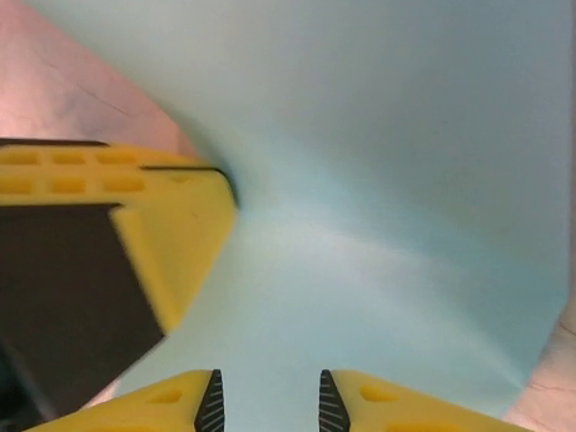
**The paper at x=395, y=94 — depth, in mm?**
96 millimetres

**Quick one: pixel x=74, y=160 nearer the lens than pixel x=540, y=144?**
no

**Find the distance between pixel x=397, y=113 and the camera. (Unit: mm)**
97 millimetres

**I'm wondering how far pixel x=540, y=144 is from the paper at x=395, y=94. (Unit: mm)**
27 millimetres

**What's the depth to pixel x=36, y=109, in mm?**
196 millimetres

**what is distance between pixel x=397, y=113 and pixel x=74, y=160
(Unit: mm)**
82 millimetres

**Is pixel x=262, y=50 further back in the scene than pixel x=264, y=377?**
no

